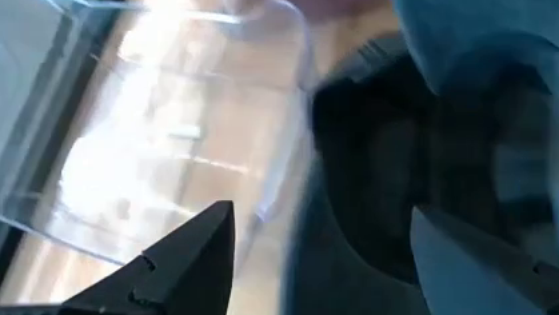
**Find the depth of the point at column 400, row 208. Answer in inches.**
10.4 inches.

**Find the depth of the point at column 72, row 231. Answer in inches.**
14.5 inches.

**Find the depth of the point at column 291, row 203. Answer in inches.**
12.5 inches.

